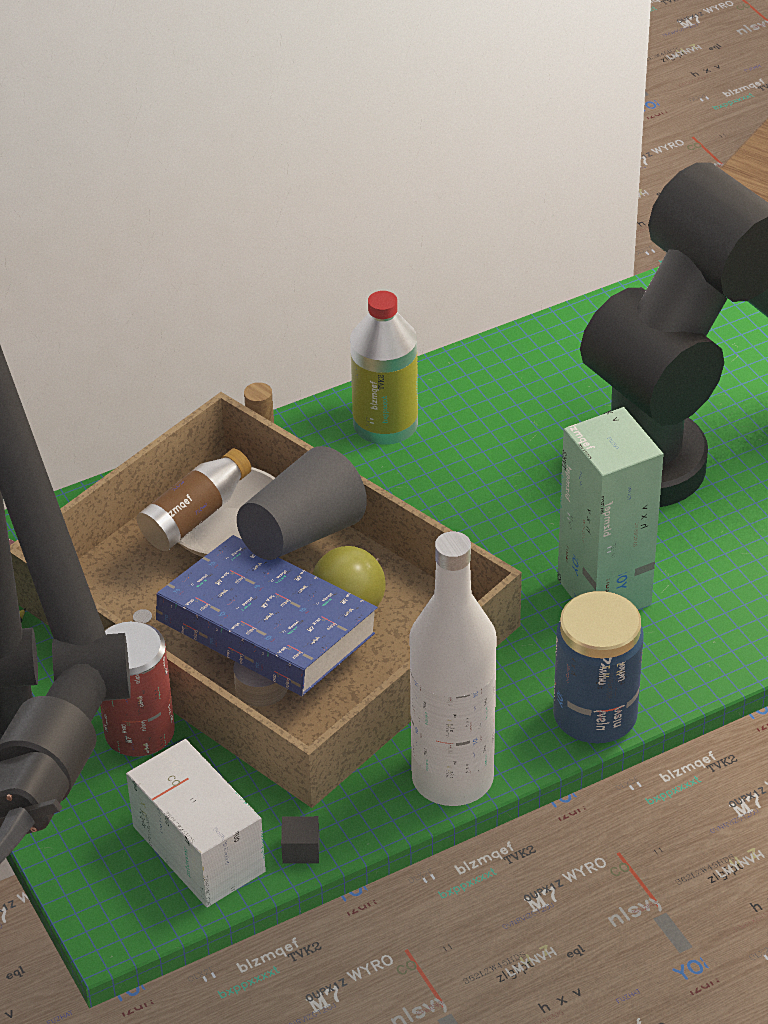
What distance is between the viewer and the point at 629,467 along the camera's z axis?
2.384m

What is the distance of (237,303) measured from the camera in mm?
3026

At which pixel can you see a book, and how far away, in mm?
(266, 615), 2431 mm

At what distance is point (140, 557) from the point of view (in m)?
2.591

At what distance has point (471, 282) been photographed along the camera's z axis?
125.90 inches

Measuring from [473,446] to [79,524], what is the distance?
16.83 inches

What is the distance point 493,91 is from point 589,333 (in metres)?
0.556

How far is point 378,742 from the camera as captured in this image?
2402mm

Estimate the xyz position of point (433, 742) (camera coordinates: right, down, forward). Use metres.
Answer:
(0.044, 0.206, 2.305)

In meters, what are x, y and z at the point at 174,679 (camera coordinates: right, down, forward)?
(-0.195, 0.156, 2.408)

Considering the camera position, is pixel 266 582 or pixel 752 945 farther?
pixel 752 945

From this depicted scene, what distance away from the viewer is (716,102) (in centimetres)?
472.1

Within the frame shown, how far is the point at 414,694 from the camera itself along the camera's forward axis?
7.497 ft

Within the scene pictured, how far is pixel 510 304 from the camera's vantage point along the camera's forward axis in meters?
3.258

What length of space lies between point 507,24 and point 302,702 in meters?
0.924

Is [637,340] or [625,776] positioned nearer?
[637,340]

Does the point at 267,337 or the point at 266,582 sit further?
the point at 267,337

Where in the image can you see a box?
(609, 508)

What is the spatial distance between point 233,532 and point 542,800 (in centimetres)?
44.6
